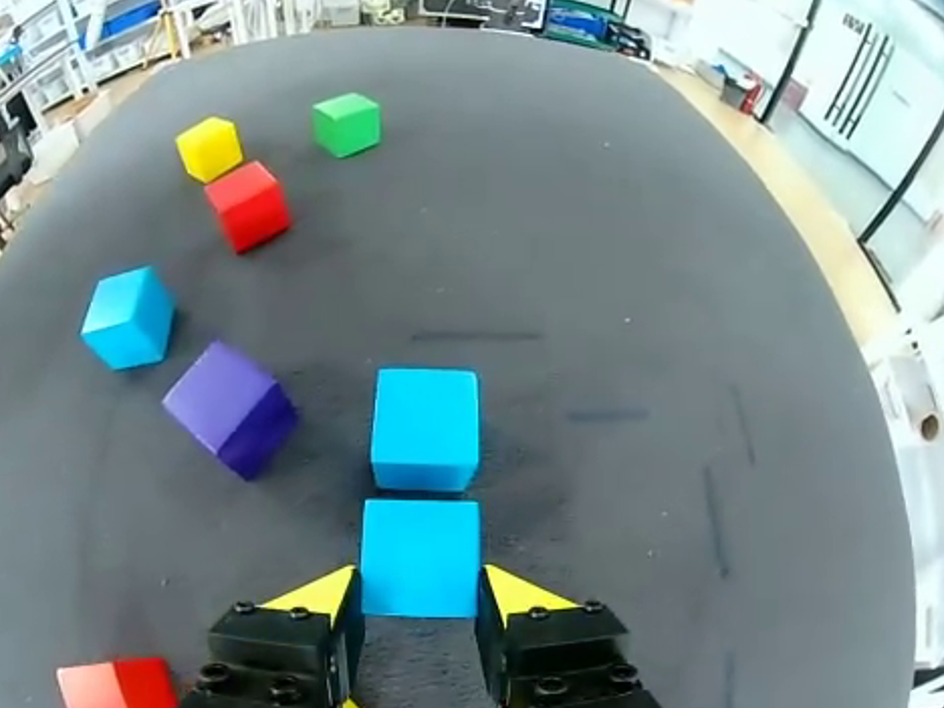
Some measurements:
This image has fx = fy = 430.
Looking at the picture, what's the actual width of the blue cube at x=418, y=557 in inches? Just about 1.1 in.
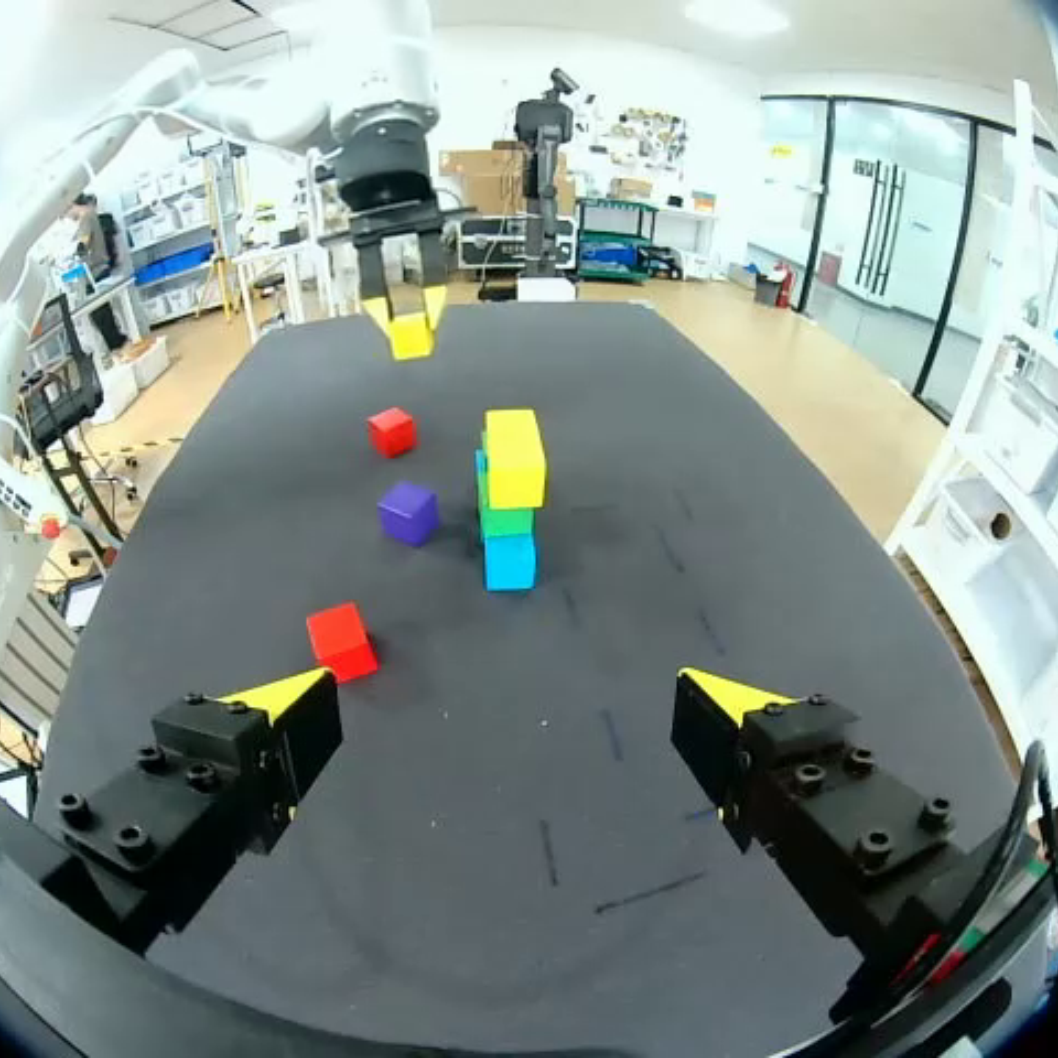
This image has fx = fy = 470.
Looking at the picture, what's the actual width of the yellow cube at x=512, y=430 in inches? Just about 1.2 in.
